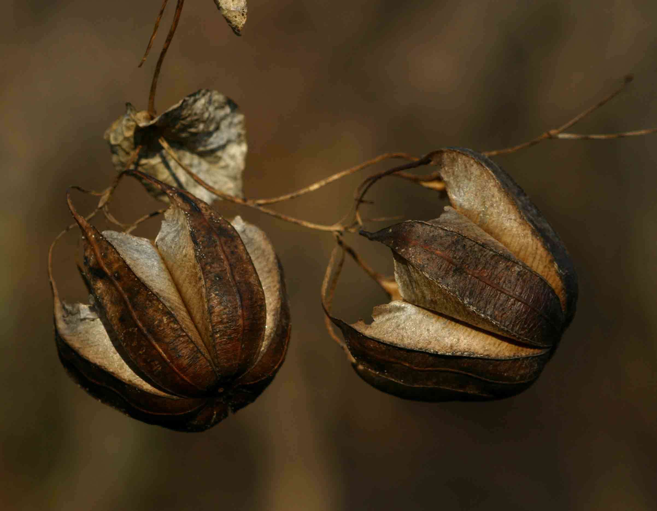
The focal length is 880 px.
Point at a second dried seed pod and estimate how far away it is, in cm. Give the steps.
Location: (177, 316)
Opposite edges: (73, 375), (276, 260)
Apparent size = sqrt((276 - 73)**2 + (375 - 260)**2) = 233 px
True size ~ 3.0 cm
Depth = focal length * true size / apparent size = 880 * 3.0 / 233 = 11.3 cm
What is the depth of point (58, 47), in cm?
16.3
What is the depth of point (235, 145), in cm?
14.2
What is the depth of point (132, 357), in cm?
11.0
